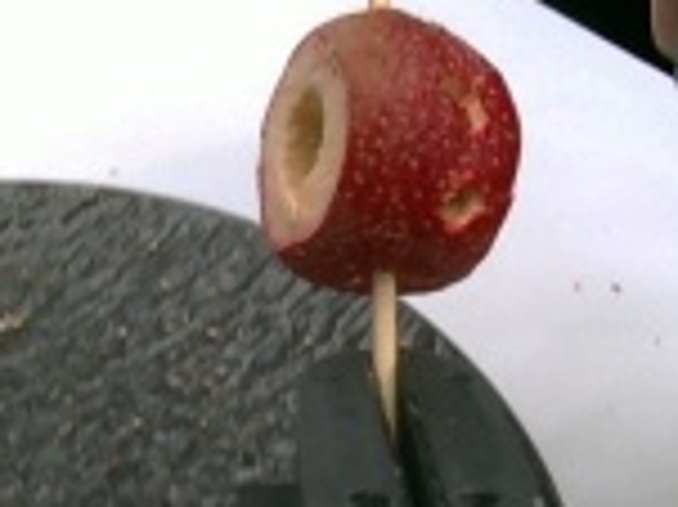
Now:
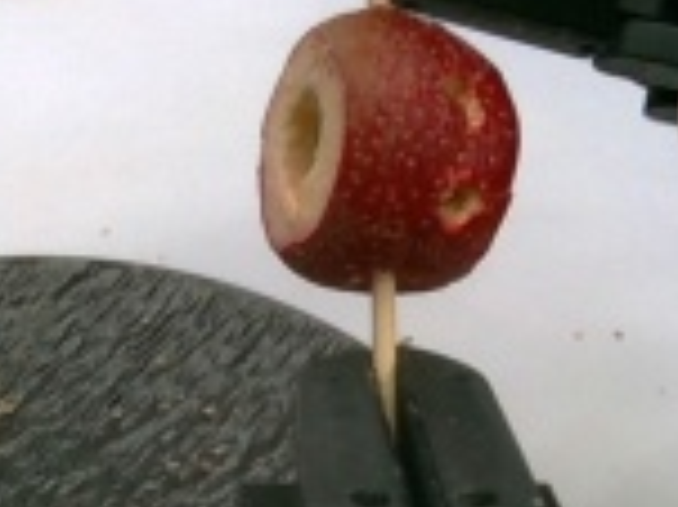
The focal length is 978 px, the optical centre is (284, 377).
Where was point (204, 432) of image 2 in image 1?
[207, 353]
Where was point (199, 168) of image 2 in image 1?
[207, 118]
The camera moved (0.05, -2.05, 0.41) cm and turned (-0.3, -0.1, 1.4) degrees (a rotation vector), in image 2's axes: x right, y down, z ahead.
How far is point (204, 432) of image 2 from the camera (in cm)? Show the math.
Same point in image 1: (207, 353)
Lens distortion: small
Corrected for the turn = (207, 353) rotated by (0.3, 0.1, -1.4) degrees = (208, 350)
Disparity in y = 350 - 432 = -82 px
Pixels from centre = 350 - 377 = -27 px
Depth = (focal length * move down - pixels from centre * move ahead) / disparity = (978 * (-2.05) - (-27) * 0.41) / (-82) = (-2004.9 - (-11.07)) / (-82) = -1993.83 / (-82) = 24.3 cm
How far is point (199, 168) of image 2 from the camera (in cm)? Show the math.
Same point in image 1: (207, 118)
Lens distortion: small
Corrected for the turn = (207, 118) rotated by (0.3, 0.1, -1.4) degrees = (202, 114)
Disparity in y = 114 - 168 = -54 px
Pixels from centre = 114 - 377 = -263 px
Depth = (focal length * move down - pixels from centre * move ahead) / disparity = (978 * (-2.05) - (-263) * 0.41) / (-54) = (-2004.9 - (-107.83)) / (-54) = -1897.07 / (-54) = 35.1 cm
